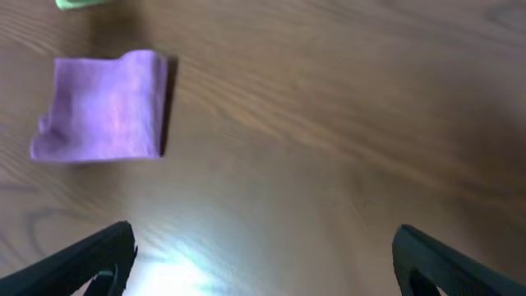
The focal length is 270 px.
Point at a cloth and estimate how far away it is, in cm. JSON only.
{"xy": [101, 123], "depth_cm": 33.1}
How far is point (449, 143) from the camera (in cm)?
30.7
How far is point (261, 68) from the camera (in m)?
0.369
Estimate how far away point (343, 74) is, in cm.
35.1
